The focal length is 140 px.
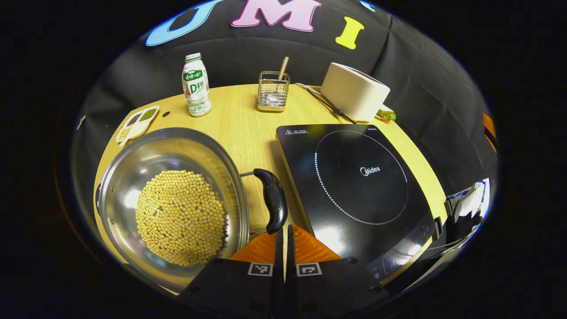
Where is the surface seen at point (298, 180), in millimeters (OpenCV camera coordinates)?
(19, 26, 179)

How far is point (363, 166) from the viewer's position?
0.20m

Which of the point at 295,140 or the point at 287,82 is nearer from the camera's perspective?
the point at 295,140

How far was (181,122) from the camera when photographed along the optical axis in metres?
0.29

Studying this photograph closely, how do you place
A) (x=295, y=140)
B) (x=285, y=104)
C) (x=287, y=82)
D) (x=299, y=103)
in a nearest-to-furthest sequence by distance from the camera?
1. (x=295, y=140)
2. (x=287, y=82)
3. (x=285, y=104)
4. (x=299, y=103)

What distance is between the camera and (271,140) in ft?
0.94

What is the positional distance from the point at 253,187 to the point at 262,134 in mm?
135

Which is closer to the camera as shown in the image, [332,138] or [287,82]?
[332,138]

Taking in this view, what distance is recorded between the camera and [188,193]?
0.18 meters

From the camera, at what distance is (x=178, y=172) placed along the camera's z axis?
194 mm

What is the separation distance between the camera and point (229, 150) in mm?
258

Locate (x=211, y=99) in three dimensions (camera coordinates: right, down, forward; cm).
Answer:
(-23.4, -23.5, 37.9)

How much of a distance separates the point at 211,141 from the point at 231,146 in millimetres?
95

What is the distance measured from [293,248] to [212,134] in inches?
11.45

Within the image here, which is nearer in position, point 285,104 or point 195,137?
point 195,137

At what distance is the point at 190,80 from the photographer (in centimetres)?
21.9

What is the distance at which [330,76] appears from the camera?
1.252ft

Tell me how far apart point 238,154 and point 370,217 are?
24.7 cm

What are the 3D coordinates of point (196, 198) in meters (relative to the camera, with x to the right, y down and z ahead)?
(-0.132, 0.062, 0.179)

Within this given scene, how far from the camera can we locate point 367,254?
4.65 inches

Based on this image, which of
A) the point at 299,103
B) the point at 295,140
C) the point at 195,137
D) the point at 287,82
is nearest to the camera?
the point at 195,137

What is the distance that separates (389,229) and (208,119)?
0.45m

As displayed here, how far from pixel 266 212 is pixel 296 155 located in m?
0.10
